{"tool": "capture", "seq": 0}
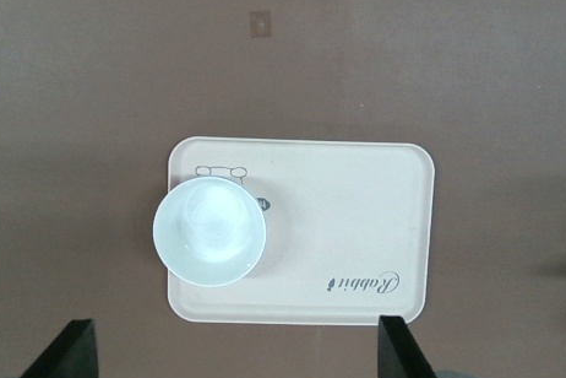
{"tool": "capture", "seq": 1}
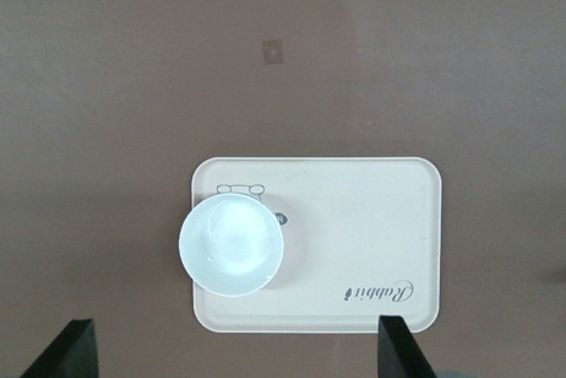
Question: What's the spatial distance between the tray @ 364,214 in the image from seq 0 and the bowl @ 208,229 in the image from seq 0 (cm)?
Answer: 18.2

